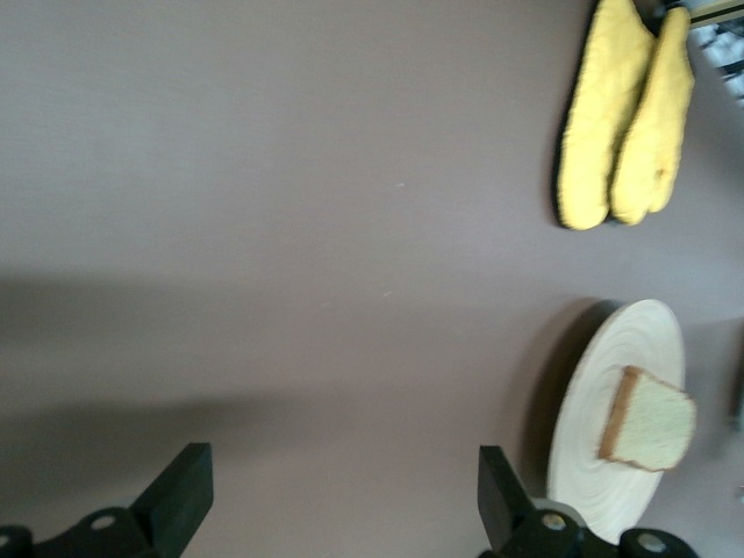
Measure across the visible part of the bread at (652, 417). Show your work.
Real span ≈ 10.3 cm
Opposite edges: (638, 467), (664, 382)
Span in the image = √((664 - 638)² + (467 - 382)²) = 89 px
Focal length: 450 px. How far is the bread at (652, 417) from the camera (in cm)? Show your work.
Depth = focal length · real span / span in the image = 450 · 10.3 / 89 = 52.1 cm
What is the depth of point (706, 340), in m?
0.767
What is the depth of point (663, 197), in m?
0.510
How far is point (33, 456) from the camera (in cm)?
19.7
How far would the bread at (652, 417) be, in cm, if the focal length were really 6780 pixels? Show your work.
Depth = focal length · real span / span in the image = 6780 · 10.3 / 89 = 784.7 cm
